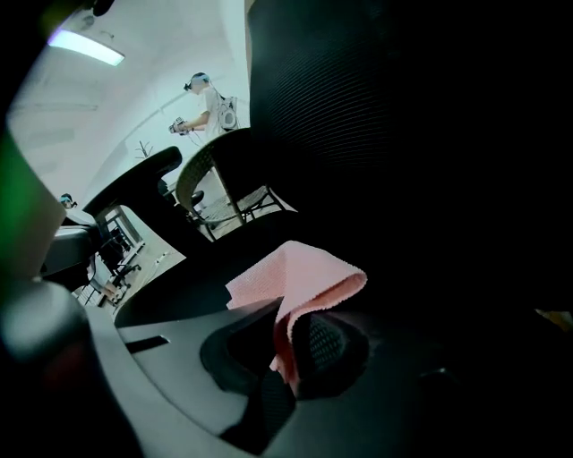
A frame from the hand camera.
Prompt: Which lies at a shorter distance from the camera: the point at <339, 292> or the point at <185, 168>? Return JSON.
Response: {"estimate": "point at <339, 292>"}

Prompt: How long would a straight line from the point at <240, 216> to the point at <185, 168> be (centimeters)? Return JSON.
Response: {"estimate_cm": 29.6}

Prompt: What is the distance between the camera and the point at <333, 289> (centimeters)? Return JSON.
Response: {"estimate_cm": 9.2}

Prompt: Guess how far the point at <220, 174> is from the lens. Answer in centimeters. Return JSON.
Response: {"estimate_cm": 45.6}

